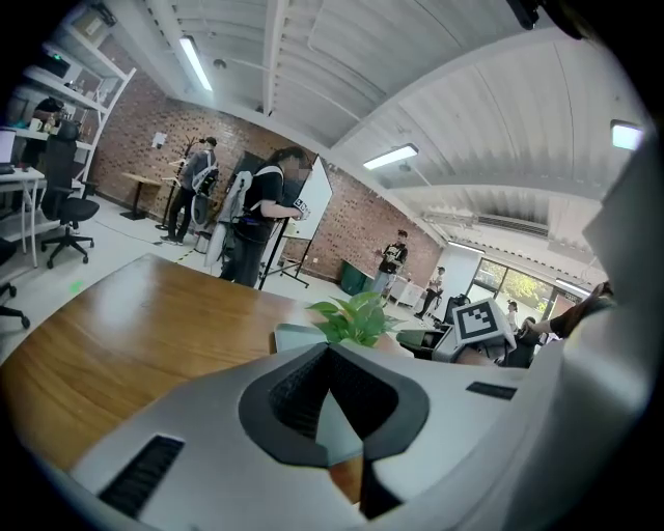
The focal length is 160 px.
Operator: Guess how far the point at (x=194, y=351) is from the lens.
Robot: Maybe 22cm.
Operator: Estimate depth: the point at (x=351, y=228).
Robot: Roughly 375cm from the viewpoint.
Operator: Please tell me whether the point at (x=337, y=292) or the point at (x=389, y=343) is farther from the camera.
Robot: The point at (x=337, y=292) is further away.
Operator: please estimate depth for the point at (x=370, y=177)
Robot: Close to 356cm.
Operator: Assess if the point at (x=226, y=164) is at a larger distance from the camera than the point at (x=440, y=151). Yes or no?
Robot: Yes
Operator: Estimate how far the point at (x=194, y=351) lies from the point at (x=351, y=228) in the physical scene.
Robot: ~375cm
